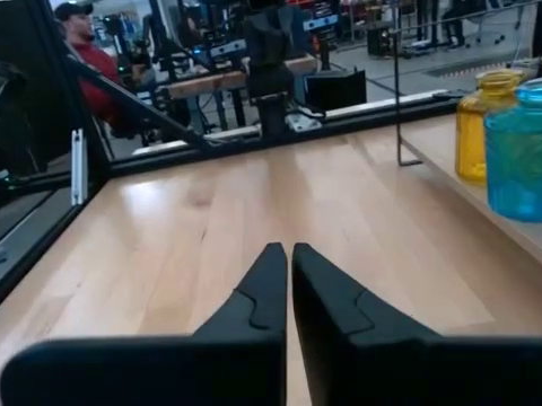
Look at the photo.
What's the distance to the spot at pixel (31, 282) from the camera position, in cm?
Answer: 42.4 cm.
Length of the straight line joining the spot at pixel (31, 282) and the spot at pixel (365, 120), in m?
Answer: 0.601 m.
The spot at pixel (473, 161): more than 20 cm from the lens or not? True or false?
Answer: True.
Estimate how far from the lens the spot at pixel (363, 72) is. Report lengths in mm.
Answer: 2812 mm.
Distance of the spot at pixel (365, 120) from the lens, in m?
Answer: 0.707 m.
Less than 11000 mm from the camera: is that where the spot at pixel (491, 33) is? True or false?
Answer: True.
